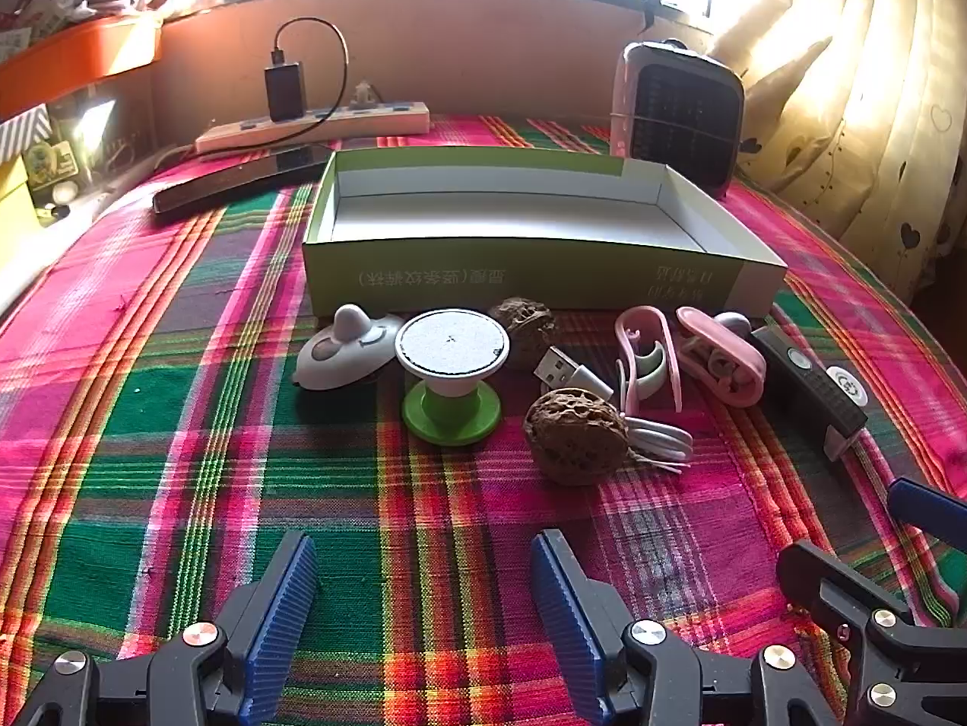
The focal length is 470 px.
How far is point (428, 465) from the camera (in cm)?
14.6
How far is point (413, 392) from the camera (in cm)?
16.0
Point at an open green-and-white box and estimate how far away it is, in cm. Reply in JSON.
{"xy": [529, 272], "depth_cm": 18.6}
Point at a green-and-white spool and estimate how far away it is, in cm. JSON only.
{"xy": [453, 378], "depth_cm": 12.8}
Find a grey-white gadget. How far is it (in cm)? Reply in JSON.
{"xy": [339, 355], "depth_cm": 15.2}
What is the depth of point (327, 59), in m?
0.475
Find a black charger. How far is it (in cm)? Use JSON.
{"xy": [285, 91], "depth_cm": 39.3}
